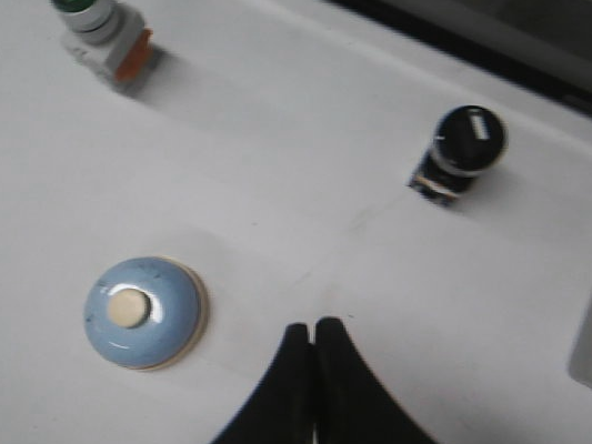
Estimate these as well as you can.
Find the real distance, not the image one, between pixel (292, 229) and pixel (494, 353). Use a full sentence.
The distance from pixel (292, 229) to pixel (494, 353) is 5.3 in.
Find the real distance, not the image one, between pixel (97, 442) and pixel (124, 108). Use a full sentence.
The distance from pixel (97, 442) to pixel (124, 108) is 7.5 in.
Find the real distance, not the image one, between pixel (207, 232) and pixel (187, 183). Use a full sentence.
The distance from pixel (207, 232) to pixel (187, 183) is 1.3 in.
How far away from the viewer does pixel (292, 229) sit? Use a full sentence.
From the viewpoint of this photo, pixel (292, 229) is 12.7 in away.
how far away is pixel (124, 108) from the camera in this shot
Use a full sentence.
The range from the camera to pixel (124, 108) is 13.3 in.
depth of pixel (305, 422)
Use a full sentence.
From the viewpoint of this photo, pixel (305, 422) is 3.1 in away.
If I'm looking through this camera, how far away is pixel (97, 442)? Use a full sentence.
Looking through the camera, pixel (97, 442) is about 11.8 in away.
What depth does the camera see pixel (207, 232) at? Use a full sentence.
The z-distance from the camera to pixel (207, 232) is 12.7 in.
